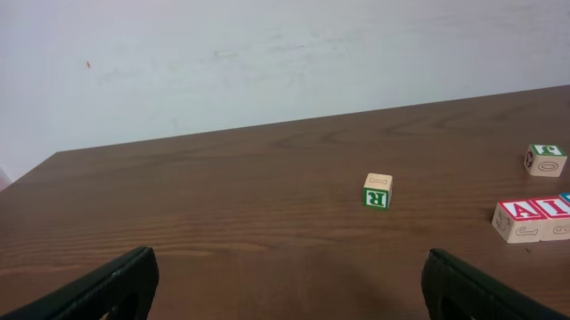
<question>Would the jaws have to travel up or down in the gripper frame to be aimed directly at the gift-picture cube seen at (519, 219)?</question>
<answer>down</answer>
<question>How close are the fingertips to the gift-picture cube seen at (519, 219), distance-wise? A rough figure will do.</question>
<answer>~280 millimetres</answer>
